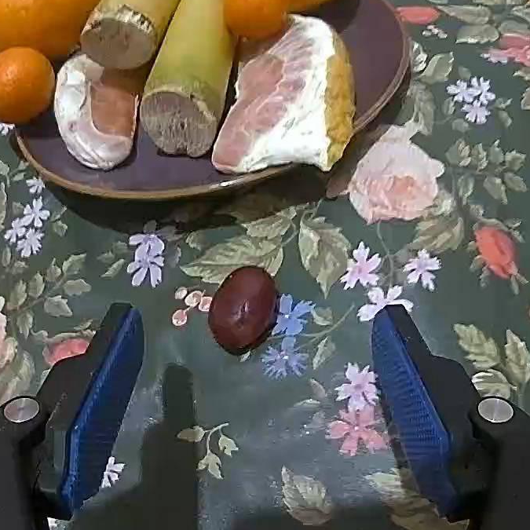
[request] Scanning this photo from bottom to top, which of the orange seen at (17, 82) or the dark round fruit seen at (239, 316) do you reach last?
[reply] the orange
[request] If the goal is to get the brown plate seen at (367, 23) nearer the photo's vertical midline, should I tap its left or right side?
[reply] right
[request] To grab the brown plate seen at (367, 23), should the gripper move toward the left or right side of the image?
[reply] right
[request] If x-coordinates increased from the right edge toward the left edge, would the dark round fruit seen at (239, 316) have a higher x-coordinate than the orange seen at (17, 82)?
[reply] no
